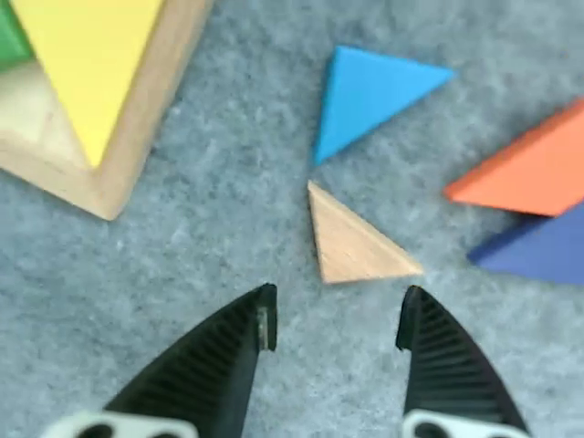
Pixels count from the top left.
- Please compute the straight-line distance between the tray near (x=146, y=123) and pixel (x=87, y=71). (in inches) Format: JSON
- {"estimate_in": 0.8}
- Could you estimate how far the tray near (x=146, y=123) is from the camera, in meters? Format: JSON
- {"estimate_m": 0.120}
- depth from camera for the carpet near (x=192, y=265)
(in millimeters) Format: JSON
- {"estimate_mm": 145}
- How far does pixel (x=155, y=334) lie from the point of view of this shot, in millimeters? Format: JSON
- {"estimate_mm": 156}
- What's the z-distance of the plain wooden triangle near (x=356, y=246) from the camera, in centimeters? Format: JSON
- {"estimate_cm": 13.3}
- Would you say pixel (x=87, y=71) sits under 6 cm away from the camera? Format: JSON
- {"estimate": false}
